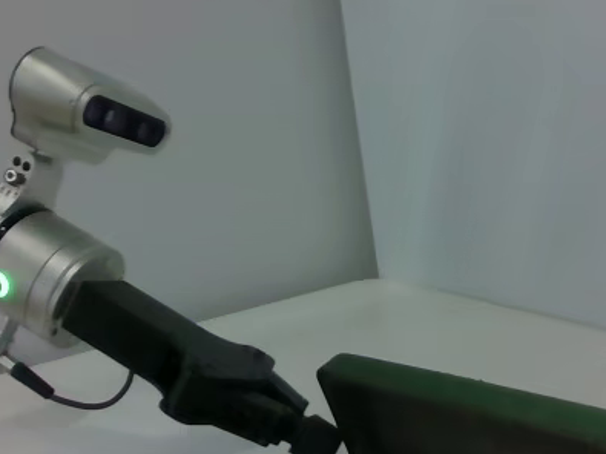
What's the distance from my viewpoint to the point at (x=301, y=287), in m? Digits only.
0.90
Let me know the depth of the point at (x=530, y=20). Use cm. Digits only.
62
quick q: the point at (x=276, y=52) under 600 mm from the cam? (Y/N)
N.
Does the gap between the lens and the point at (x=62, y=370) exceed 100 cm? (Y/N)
N.
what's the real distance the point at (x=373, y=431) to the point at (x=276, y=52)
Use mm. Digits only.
496
